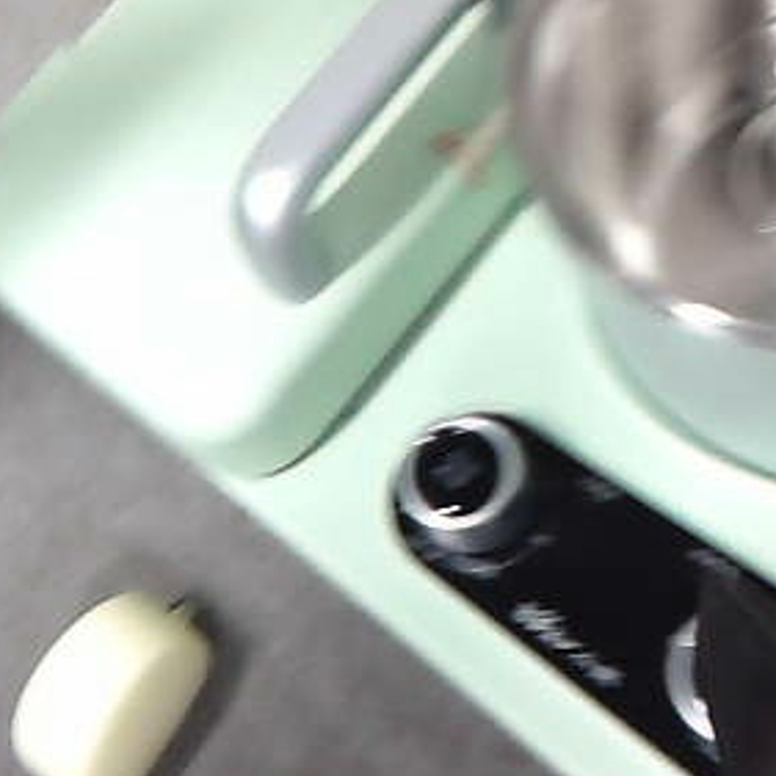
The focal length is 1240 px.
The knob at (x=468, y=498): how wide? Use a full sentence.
The knob at (x=468, y=498) is approximately 3.5 cm in width.
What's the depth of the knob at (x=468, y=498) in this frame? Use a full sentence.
From the lens, the knob at (x=468, y=498) is about 32.2 cm away.
